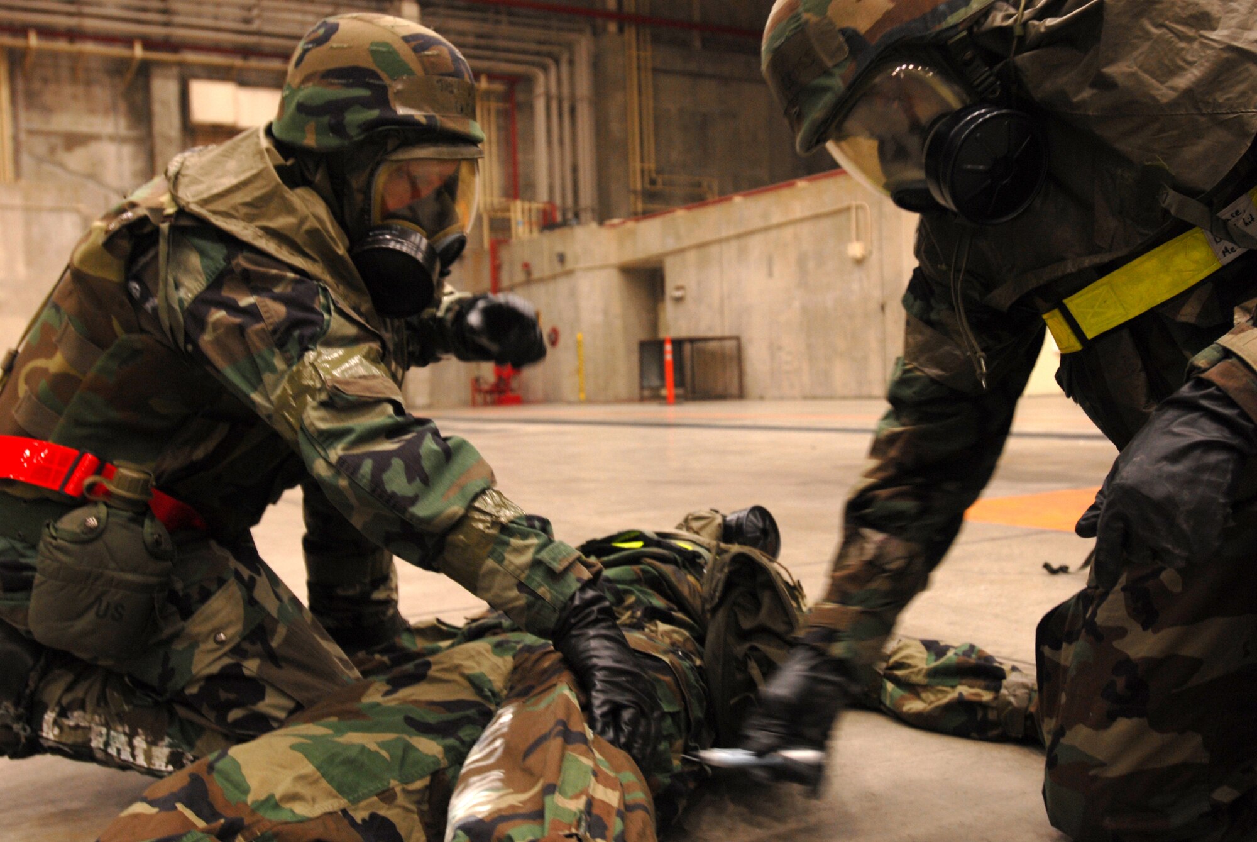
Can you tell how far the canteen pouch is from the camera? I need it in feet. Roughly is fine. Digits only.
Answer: 6
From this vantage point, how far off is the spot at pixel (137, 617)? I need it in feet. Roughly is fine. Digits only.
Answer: 6
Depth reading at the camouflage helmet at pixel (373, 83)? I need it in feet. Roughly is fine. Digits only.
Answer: 6
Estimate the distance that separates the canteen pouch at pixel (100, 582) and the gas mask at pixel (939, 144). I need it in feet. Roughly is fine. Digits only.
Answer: 4
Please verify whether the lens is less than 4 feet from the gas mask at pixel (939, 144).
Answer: No
